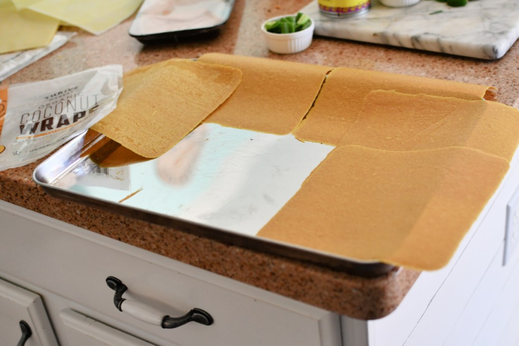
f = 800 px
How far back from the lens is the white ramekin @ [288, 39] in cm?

128.4

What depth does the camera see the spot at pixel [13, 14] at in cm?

156.9

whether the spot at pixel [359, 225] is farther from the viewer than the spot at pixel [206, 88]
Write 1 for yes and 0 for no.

0

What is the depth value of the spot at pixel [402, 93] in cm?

107.2

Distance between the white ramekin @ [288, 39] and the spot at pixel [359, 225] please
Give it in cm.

49.1

